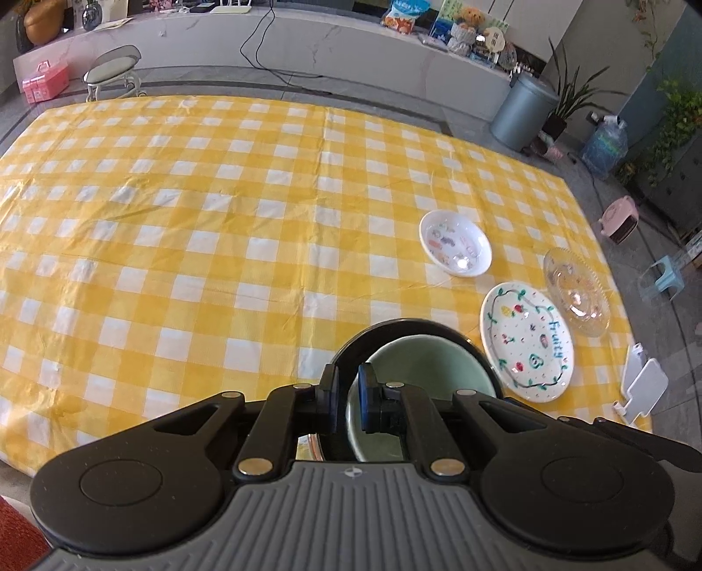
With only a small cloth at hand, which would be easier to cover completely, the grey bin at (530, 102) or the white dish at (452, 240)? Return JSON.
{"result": "the white dish"}
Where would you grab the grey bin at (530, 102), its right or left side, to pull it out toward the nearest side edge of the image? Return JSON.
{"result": "right"}
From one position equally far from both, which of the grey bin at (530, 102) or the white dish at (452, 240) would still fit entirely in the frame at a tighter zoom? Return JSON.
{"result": "the white dish"}
